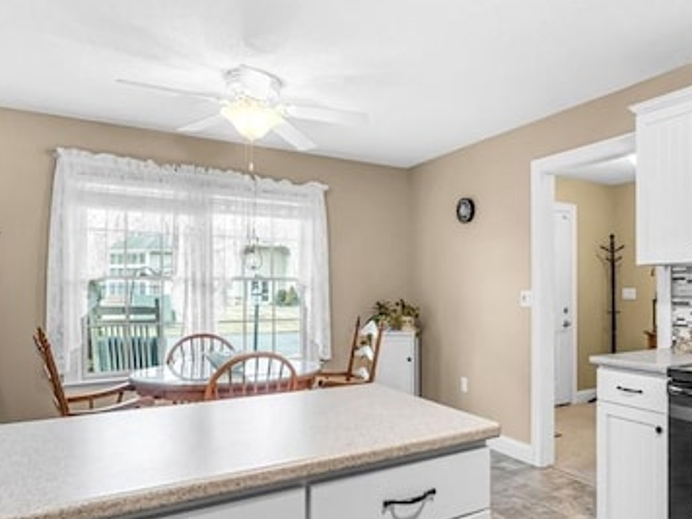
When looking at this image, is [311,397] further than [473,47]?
No

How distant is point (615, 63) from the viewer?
2.94 m

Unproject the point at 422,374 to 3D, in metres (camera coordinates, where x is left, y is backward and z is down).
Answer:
(-0.74, -5.32, 1.09)

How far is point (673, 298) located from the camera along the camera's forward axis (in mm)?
2821

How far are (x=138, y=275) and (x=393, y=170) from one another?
2.43 m

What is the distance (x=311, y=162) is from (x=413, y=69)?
2144 millimetres

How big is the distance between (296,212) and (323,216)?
233mm

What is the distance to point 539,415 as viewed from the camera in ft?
12.6

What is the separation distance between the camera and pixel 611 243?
6027mm

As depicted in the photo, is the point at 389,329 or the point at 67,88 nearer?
the point at 67,88

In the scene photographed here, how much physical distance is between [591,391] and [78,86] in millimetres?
5308

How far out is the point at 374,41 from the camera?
2.92m

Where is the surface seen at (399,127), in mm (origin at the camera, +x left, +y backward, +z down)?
(-422, -4326, -973)

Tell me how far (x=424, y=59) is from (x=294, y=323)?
2797 millimetres

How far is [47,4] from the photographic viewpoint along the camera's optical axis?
2805mm

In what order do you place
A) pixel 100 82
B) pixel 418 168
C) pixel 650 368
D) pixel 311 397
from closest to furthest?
pixel 311 397
pixel 650 368
pixel 100 82
pixel 418 168

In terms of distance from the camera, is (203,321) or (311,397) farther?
(203,321)

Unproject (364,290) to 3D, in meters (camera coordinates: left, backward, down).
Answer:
(-0.20, -5.42, 0.30)

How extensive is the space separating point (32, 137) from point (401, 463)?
4075mm

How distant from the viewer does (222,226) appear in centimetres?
489

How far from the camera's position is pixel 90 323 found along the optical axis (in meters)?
4.55

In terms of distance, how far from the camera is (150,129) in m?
4.72

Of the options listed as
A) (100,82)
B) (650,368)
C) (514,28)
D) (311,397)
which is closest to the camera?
(311,397)
